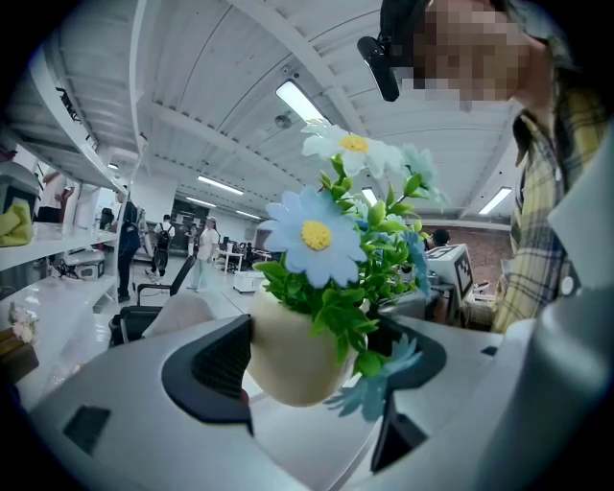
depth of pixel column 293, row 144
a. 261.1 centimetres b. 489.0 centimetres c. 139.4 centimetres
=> a
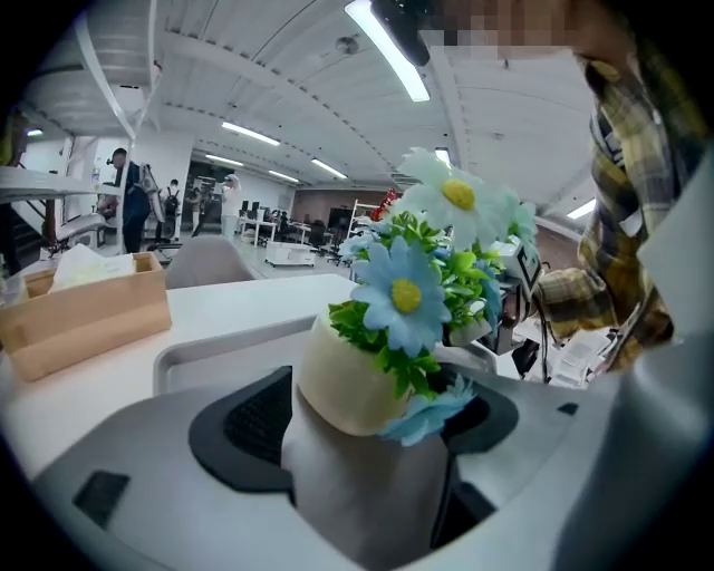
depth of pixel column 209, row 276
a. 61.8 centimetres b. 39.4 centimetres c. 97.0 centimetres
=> a
